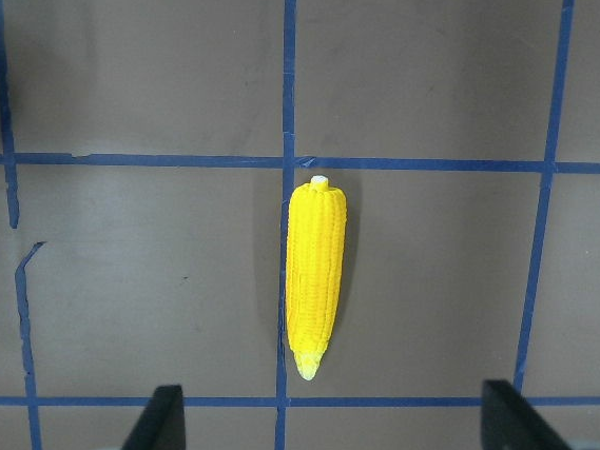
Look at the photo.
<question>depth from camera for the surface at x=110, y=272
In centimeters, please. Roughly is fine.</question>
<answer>It's roughly 45 cm from the lens.</answer>
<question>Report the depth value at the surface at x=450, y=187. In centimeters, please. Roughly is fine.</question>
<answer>Around 45 cm.</answer>
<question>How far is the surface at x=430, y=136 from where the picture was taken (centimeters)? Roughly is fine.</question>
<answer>About 44 cm.</answer>
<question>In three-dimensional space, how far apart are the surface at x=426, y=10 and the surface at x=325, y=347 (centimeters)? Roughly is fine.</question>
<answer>approx 30 cm</answer>
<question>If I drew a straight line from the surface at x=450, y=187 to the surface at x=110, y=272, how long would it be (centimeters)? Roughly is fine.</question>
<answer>approx 32 cm</answer>
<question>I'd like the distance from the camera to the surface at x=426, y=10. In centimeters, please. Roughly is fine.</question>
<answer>I'd say 41 cm.</answer>
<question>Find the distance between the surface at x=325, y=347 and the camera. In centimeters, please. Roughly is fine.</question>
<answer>That's 44 cm.</answer>
